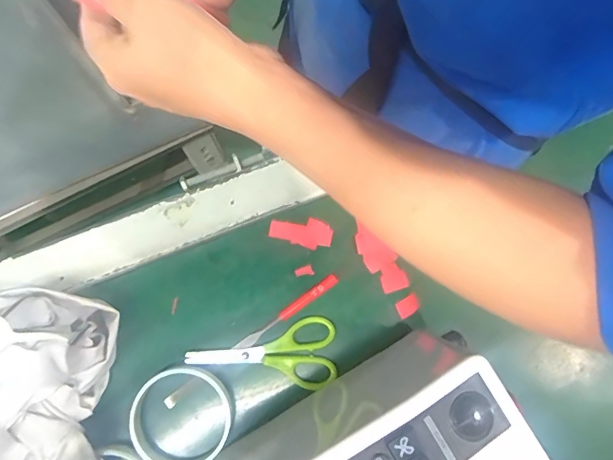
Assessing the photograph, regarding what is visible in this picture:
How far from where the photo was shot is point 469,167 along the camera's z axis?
18.7 centimetres

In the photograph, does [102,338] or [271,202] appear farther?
[271,202]

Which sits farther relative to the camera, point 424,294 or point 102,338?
point 424,294

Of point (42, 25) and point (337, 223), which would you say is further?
point (337, 223)

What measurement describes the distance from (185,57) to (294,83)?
4.5 cm

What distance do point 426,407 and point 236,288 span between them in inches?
8.28

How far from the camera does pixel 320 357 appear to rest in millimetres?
391

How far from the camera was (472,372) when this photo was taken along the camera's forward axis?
25.9cm

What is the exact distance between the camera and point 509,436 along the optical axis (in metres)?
0.253

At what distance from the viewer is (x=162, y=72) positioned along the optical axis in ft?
0.593

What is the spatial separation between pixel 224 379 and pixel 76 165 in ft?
0.753

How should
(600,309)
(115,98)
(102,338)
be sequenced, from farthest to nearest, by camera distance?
(102,338) → (115,98) → (600,309)

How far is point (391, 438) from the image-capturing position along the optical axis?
24.7 centimetres

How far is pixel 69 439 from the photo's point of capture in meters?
0.342

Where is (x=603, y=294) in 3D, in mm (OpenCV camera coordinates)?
(118, 25, 174)

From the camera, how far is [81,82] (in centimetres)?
30.6

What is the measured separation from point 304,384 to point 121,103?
0.277 meters

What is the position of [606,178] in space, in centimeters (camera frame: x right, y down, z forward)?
(11.9, -2.1, 17.5)

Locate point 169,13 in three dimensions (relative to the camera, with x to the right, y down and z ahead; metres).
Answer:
(-0.055, -0.087, 0.178)

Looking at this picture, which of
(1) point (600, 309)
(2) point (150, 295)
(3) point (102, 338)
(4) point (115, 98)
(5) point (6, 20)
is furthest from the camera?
(2) point (150, 295)

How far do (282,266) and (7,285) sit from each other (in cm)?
24.3

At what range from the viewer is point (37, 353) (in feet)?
1.022

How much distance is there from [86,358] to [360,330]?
230 mm
